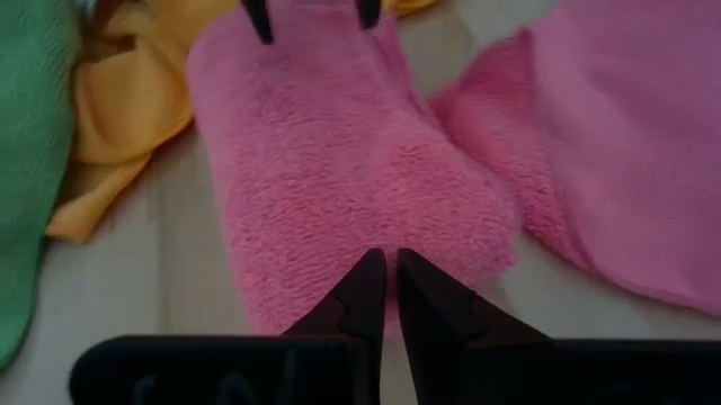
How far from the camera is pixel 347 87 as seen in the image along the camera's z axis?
13.7 cm

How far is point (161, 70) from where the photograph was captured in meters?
0.184

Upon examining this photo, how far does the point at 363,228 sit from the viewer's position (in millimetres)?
117

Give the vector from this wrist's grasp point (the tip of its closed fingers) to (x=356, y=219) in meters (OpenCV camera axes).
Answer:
(-0.012, -0.014, 0.008)

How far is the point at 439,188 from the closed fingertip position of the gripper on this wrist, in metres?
0.030

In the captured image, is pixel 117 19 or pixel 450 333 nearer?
pixel 450 333

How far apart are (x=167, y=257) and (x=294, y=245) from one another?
7.6cm

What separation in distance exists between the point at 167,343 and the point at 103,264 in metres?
0.155

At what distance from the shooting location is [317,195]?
4.76 inches

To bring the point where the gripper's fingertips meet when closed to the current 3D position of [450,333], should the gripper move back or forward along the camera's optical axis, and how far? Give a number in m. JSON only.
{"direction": "back", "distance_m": 0.046}

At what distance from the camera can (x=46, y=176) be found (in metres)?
0.155

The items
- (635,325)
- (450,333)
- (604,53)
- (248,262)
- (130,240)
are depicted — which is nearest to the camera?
(450,333)

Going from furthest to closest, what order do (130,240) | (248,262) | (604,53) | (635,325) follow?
(604,53) > (130,240) > (635,325) > (248,262)

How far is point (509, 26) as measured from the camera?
216mm

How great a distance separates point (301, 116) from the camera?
0.132m

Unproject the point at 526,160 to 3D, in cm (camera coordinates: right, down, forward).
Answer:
(7.4, -2.1, 16.4)

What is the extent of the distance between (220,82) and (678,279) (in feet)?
0.637

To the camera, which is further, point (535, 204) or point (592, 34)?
point (592, 34)

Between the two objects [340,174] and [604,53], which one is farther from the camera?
[604,53]

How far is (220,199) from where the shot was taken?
12.7 cm

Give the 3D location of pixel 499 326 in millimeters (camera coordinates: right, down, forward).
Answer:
(23, 21, 61)

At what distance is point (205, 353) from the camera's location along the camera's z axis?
34 mm

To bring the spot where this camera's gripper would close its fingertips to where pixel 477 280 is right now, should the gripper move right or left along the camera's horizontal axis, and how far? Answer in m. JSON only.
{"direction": "right", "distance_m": 0.028}

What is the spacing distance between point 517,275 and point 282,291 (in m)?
0.095

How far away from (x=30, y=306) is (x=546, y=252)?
213mm

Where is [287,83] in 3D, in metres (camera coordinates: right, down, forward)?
(-0.028, -0.046, 0.136)

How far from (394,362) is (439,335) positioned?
2.94 inches
